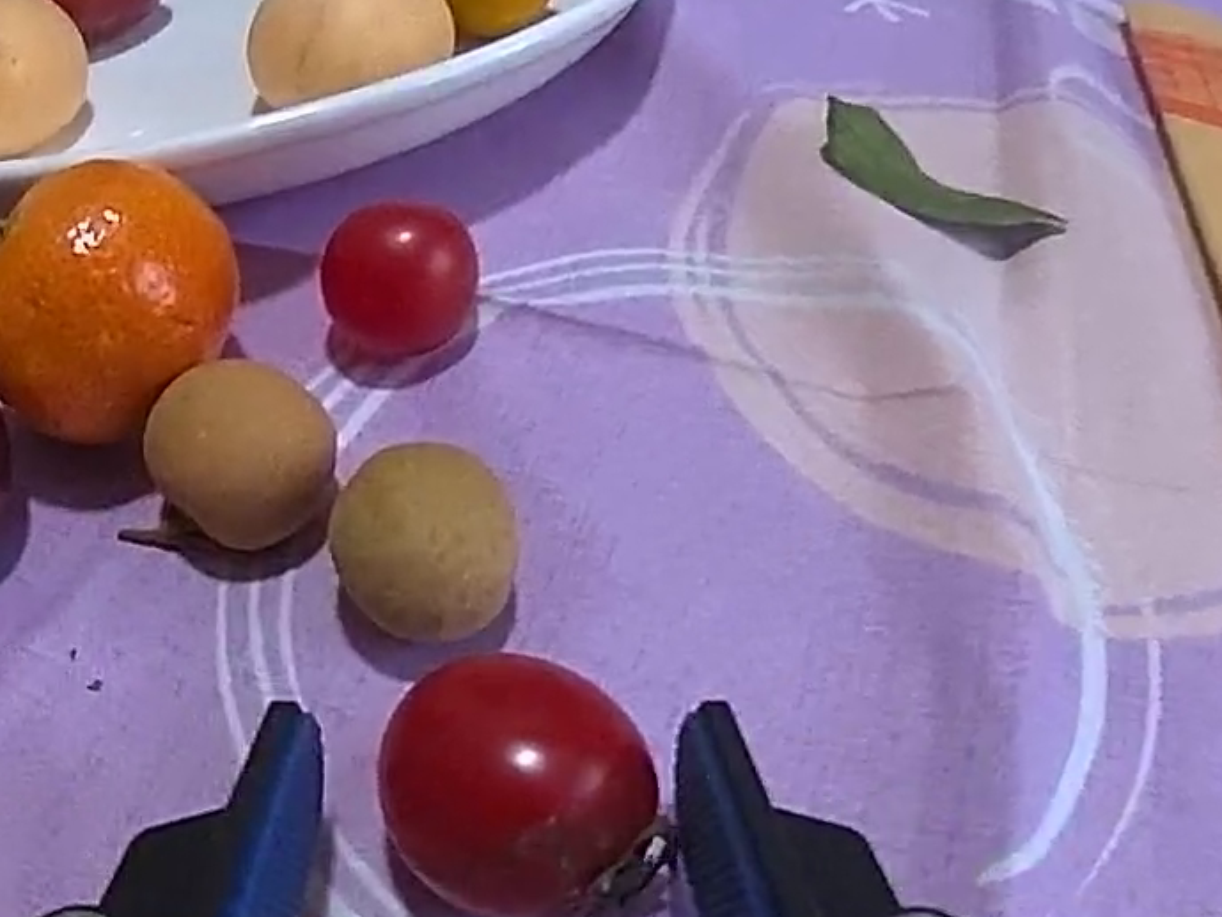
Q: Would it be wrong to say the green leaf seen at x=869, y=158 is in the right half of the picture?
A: No.
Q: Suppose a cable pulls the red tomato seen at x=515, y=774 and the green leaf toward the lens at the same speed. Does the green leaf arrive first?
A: No.
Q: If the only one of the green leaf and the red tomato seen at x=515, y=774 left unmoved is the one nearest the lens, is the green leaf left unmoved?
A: No.
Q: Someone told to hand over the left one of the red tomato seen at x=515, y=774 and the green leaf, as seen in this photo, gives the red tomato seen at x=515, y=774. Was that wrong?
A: No.
